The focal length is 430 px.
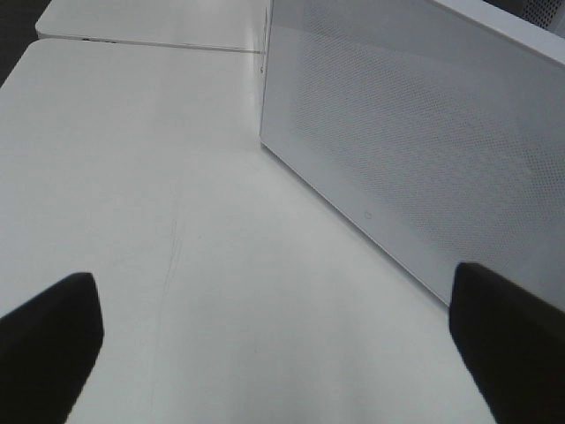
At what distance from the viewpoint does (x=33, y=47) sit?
2.156 ft

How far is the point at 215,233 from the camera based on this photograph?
44.9cm

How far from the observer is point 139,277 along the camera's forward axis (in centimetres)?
40.6

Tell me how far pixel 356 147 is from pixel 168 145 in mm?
243

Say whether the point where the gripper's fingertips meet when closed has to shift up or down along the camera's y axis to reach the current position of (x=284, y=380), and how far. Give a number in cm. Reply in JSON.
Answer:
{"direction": "down", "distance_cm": 12.0}

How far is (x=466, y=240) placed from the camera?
1.177ft

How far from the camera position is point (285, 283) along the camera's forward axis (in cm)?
41.5

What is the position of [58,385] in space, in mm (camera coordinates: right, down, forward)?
(-50, 44, 99)

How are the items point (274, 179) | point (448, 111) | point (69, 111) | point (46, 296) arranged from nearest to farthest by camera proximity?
point (46, 296) → point (448, 111) → point (274, 179) → point (69, 111)

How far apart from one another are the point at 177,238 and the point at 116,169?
126 mm

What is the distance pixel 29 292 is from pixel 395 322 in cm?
32.6

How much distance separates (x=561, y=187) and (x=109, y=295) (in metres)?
0.36

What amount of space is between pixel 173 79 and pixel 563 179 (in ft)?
1.67

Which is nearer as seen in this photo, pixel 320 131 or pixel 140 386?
pixel 140 386

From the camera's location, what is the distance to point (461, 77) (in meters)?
0.30

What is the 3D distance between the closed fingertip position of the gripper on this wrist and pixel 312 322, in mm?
284

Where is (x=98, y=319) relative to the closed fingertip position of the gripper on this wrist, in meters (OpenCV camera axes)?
(-0.050, 0.003, -0.001)

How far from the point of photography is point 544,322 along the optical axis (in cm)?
8.7

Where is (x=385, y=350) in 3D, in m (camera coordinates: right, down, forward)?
(0.090, 0.136, 0.379)

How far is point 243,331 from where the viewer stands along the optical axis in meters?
0.38

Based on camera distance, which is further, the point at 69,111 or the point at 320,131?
the point at 69,111

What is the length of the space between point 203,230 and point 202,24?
1.477ft

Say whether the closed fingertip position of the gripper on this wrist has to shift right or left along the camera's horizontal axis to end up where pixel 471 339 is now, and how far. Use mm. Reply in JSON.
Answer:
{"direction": "right", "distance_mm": 49}

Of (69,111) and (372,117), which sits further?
(69,111)

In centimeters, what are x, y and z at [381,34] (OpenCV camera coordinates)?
(7.7, -12.1, 33.5)

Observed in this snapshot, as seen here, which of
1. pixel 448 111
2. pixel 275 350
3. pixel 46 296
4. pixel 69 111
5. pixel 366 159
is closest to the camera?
pixel 46 296

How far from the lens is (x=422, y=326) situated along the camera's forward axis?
1.307ft
